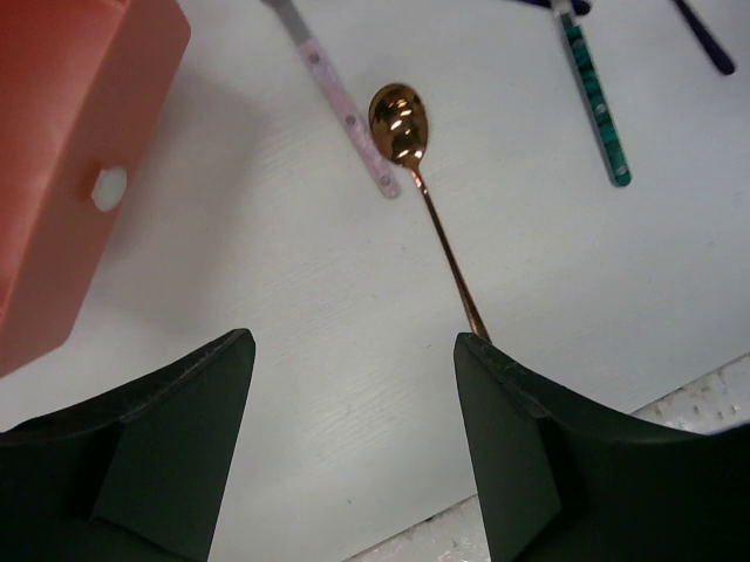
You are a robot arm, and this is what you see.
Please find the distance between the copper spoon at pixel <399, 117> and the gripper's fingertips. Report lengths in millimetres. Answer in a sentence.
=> I'd put it at 190 millimeters.
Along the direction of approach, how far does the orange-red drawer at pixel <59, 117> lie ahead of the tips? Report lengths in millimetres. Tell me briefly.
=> 79 millimeters in the pointing direction.
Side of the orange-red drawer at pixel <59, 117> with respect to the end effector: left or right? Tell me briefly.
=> Should be left.
